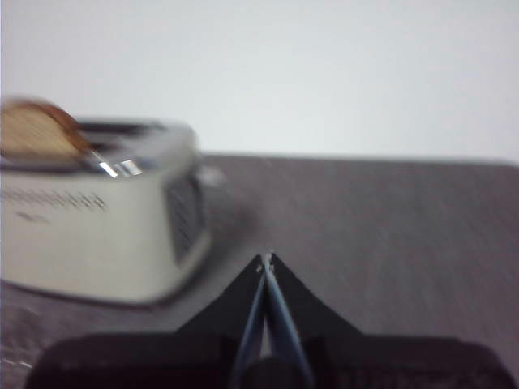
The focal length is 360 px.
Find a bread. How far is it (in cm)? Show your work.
Location: (38, 130)
Edges: (44, 159), (47, 103)
Size in pixels = √((47 - 44)² + (159 - 103)²) = 56 px
Physical size ≈ 5.4 cm
Depth = focal length · physical size / size in pixels = 360 · 5.4 / 56 = 34.7 cm
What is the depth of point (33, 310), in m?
0.416
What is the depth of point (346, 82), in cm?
70.8
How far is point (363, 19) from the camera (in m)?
0.653
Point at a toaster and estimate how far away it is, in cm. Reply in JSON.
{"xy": [107, 226], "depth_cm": 35.0}
